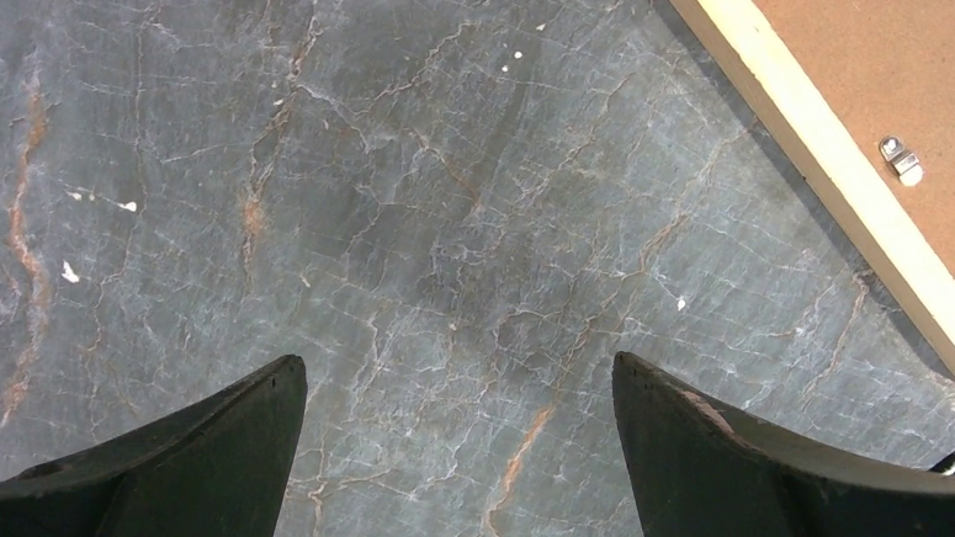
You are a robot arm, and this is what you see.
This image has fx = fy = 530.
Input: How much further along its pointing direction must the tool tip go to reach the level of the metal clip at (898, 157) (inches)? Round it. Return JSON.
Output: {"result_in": 4}
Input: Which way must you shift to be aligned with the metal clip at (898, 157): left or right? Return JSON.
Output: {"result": "right"}
